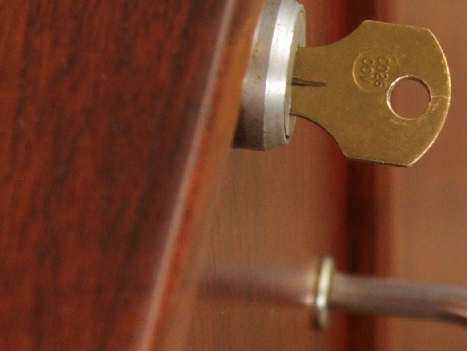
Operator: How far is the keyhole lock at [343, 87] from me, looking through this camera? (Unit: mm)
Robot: 366 mm.
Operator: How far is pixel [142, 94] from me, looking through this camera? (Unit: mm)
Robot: 314 mm.
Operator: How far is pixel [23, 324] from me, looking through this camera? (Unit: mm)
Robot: 305 mm.
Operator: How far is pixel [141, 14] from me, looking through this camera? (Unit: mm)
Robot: 318 mm.
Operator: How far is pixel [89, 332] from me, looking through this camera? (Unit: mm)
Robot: 304 mm.
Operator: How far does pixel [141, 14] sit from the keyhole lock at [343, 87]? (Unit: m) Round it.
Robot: 0.05 m.
